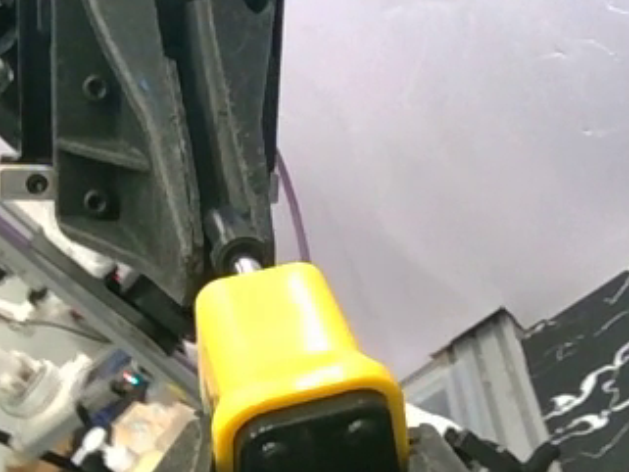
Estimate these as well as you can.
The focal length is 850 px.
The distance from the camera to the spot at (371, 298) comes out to 902 mm.
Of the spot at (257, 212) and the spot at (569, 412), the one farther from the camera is the spot at (569, 412).
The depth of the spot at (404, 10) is 760 mm.
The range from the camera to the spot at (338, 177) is 835 mm.
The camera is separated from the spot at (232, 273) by 178 mm.
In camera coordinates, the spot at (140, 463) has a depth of 948 mm.
